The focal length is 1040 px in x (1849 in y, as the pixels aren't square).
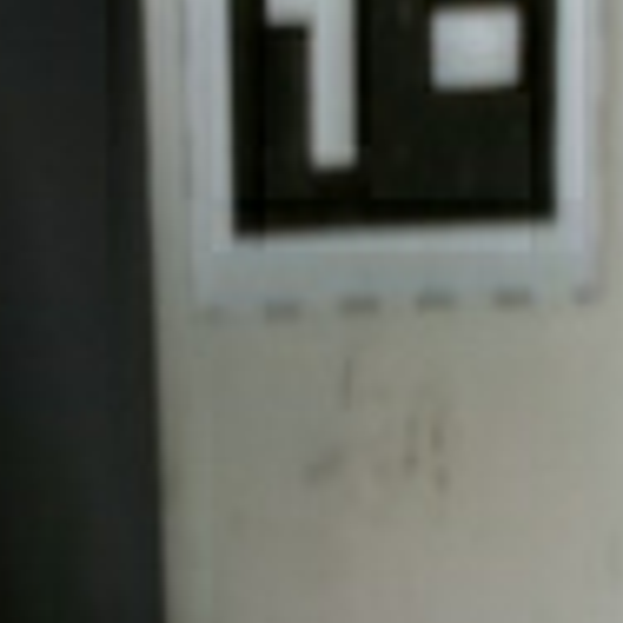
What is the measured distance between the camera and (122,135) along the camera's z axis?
0.18m

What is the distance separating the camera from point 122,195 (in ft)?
0.61

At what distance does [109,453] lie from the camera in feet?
0.65

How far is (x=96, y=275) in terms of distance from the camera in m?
0.19

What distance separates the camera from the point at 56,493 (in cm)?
19.7

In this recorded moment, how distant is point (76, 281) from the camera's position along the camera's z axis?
7.45 inches
